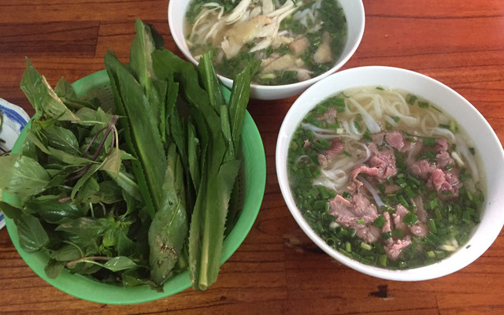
the thai basil leaf near (44,95) depth from viewpoint	36.4 cm.
the green plastic basket depth (from camera)	36.1 cm.
the thai basil leaf near (44,95) / the green plastic basket near (179,280) distance	18.9 cm.
the spot at pixel (335,29) or the spot at pixel (104,123) nearer camera	The spot at pixel (104,123).
depth of the spot at pixel (168,109)	39.1 cm.
viewer distance to the spot at pixel (309,18)	54.0 cm.
